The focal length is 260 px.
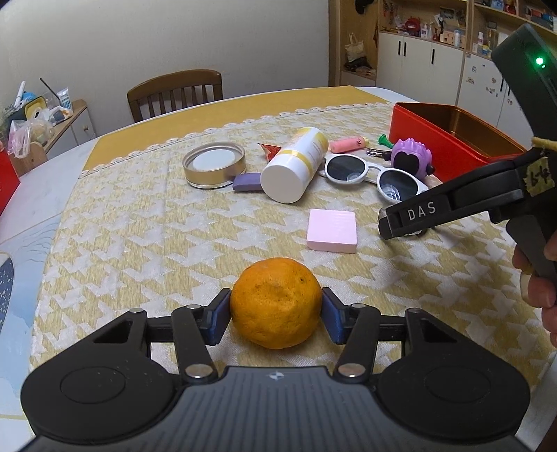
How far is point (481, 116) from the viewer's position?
139.8 cm

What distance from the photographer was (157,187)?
299 mm

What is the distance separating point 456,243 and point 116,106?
130.9 cm

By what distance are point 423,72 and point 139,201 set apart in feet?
8.13

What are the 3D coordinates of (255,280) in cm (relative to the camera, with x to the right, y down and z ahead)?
(-1.0, 2.4, 13.0)

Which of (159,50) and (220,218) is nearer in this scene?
(220,218)

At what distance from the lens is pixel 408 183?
0.773 ft

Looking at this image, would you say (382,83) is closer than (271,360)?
No

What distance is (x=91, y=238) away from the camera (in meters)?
0.24

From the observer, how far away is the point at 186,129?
1.418 feet

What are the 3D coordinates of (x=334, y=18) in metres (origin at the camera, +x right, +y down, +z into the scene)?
(0.692, -2.523, 2.255)

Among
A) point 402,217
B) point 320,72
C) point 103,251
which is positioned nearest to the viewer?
point 402,217

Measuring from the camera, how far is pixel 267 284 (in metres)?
0.13

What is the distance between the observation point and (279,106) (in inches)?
19.56

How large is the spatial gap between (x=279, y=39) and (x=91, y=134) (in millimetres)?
1010

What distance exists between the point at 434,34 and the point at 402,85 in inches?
27.26

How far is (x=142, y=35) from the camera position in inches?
30.81

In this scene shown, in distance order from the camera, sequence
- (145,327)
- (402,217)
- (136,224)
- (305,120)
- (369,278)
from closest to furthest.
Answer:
(145,327) → (402,217) → (369,278) → (136,224) → (305,120)

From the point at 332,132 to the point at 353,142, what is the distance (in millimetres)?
68

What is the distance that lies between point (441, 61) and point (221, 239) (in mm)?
2390

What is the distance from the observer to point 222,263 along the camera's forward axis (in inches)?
8.25

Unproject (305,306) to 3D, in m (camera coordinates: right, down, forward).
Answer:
(0.015, 0.037, 0.126)

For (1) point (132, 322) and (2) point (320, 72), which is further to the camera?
(2) point (320, 72)
